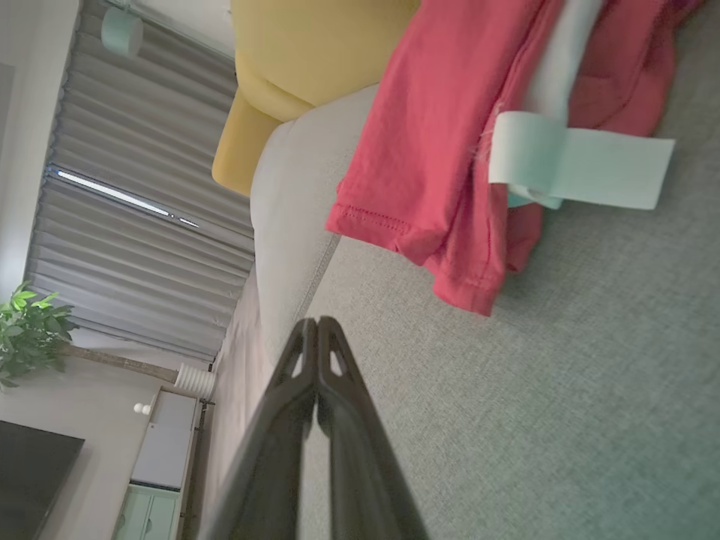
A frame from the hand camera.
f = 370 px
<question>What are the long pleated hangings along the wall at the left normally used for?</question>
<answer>They are curtains, normally used to cover a window and block light or give privacy.</answer>
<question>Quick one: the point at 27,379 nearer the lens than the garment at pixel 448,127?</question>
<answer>no</answer>
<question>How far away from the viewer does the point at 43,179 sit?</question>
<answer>It's about 3.01 m away.</answer>
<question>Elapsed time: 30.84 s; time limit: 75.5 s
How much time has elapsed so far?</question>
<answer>30.84 s</answer>
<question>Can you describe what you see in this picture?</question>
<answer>A tilted view of a living room shows a gripper over a grey upholstered surface with a red garment bearing a pale label or strip, a yellow cushioned piece behind it, and grey curtains, a plant, a cabinet and a dark screen in the background.</answer>
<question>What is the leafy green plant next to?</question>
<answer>The plant is next to the grey curtains, above a white ribbed pot.</answer>
